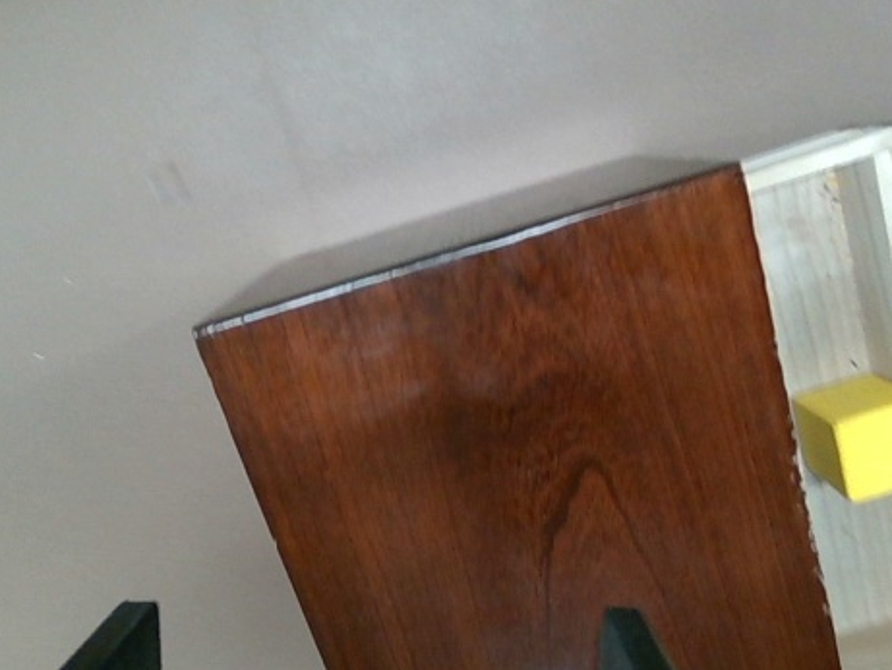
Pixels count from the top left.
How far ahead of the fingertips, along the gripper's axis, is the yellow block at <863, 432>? 0.231 meters.
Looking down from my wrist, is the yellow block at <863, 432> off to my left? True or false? False.
